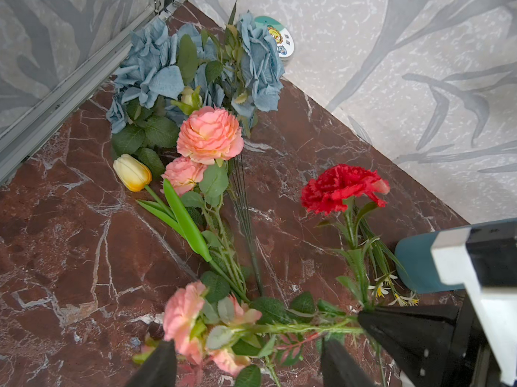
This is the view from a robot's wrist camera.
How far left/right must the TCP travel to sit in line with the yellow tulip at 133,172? Left: 13.9cm.
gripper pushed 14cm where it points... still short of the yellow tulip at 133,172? Yes.
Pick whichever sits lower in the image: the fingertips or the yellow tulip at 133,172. The fingertips.
